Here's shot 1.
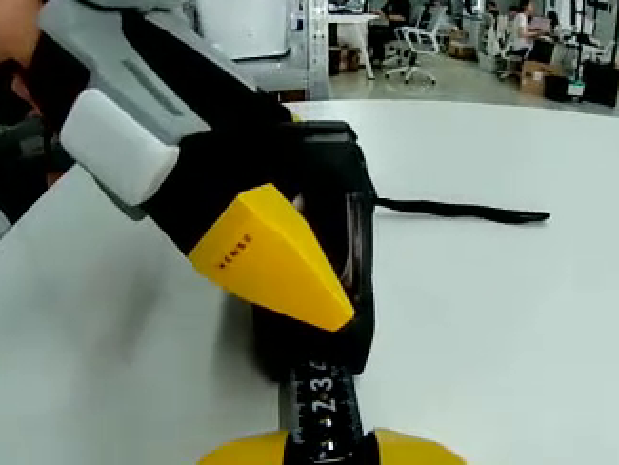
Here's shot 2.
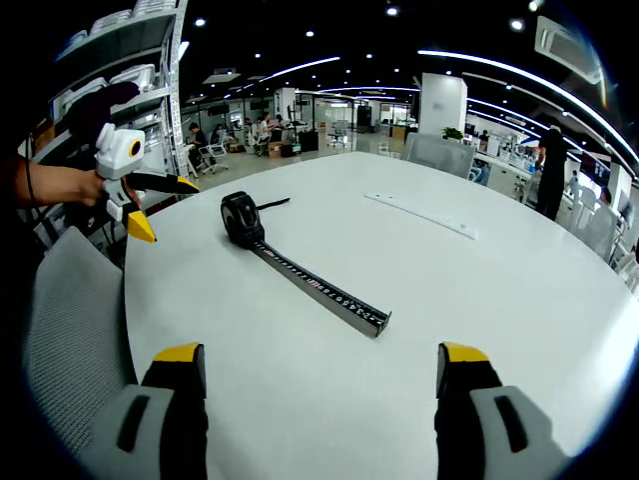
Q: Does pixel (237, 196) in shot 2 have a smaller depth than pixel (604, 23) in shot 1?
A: yes
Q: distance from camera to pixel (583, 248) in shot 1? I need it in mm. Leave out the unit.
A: 221
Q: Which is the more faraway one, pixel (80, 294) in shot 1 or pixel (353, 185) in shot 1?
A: pixel (80, 294) in shot 1
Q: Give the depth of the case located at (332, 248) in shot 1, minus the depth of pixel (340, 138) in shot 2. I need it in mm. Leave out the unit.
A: -5211
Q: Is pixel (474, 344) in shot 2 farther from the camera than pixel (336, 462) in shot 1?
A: yes
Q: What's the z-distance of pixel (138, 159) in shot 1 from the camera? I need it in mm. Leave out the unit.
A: 104
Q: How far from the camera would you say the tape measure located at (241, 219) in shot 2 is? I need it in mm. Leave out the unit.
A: 322
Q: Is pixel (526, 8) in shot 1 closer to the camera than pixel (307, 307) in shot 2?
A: no
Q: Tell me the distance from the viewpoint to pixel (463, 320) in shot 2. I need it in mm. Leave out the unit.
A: 216
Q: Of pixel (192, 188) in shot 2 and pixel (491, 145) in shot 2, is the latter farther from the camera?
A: yes
